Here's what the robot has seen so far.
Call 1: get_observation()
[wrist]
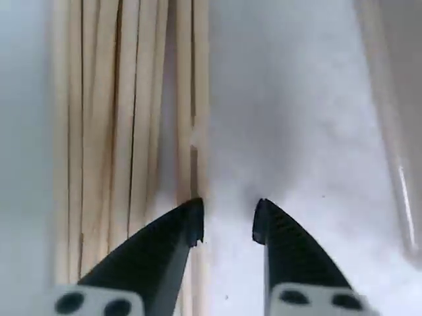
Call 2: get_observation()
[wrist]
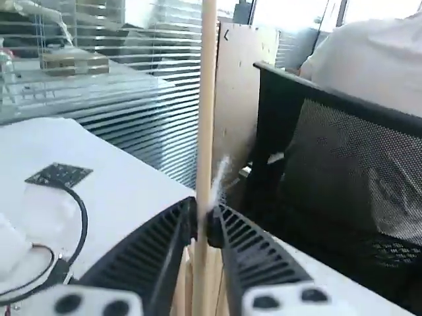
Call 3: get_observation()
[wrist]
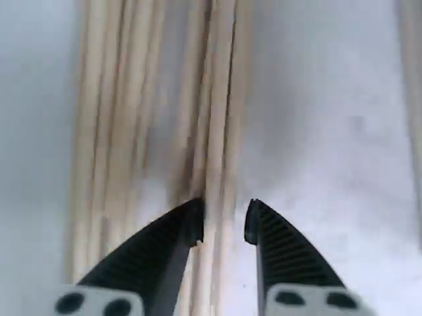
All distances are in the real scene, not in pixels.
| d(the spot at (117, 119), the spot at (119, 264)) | 2 in |
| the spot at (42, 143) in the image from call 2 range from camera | 21 in |
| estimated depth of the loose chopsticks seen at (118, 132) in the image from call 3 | 5 in |
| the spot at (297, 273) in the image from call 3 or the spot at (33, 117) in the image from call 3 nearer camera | the spot at (297, 273) in the image from call 3 |
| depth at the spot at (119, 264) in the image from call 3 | 4 in |
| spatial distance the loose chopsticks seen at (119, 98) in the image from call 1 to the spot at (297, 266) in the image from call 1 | 3 in |
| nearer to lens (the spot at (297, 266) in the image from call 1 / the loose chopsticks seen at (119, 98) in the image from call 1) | the spot at (297, 266) in the image from call 1 |
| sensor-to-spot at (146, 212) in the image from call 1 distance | 5 in |
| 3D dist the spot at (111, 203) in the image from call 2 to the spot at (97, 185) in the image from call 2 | 2 in |
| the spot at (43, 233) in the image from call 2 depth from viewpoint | 14 in |
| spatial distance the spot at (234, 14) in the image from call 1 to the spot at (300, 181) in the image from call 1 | 3 in |
